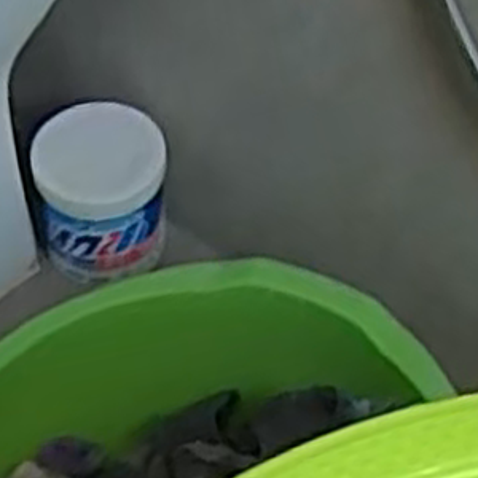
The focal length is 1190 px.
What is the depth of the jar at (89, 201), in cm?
104.4
